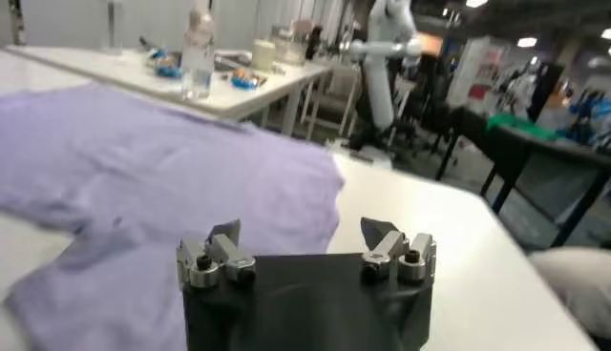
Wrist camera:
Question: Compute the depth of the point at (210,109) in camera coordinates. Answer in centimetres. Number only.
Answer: 64

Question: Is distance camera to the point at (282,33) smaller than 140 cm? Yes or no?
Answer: No

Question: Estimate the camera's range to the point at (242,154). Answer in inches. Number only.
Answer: 18

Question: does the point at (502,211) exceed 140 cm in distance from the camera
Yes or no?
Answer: Yes

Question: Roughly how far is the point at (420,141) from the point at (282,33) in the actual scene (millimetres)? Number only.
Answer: 2116

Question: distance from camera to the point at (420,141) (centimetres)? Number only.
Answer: 356

